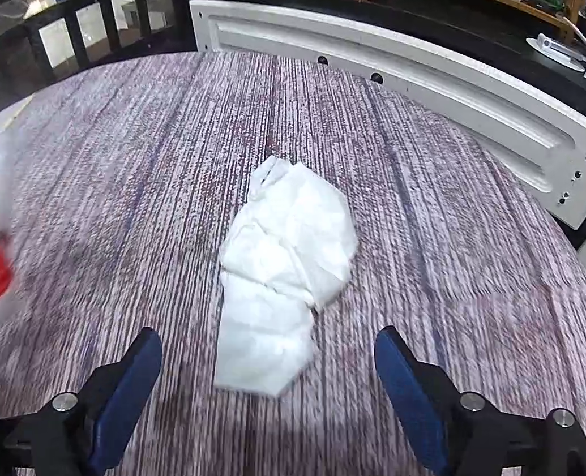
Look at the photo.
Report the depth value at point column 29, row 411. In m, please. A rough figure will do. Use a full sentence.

The distance between the lens and point column 29, row 411 is 0.12 m.

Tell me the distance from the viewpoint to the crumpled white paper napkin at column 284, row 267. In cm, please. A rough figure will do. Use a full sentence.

The distance between the lens and the crumpled white paper napkin at column 284, row 267 is 15 cm.

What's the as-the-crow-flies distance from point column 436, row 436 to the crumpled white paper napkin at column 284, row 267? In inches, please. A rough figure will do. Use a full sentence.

The segment joining point column 436, row 436 and the crumpled white paper napkin at column 284, row 267 has a length of 4 in.

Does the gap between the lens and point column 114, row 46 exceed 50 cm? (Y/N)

Y

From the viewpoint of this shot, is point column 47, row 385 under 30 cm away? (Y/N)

Y

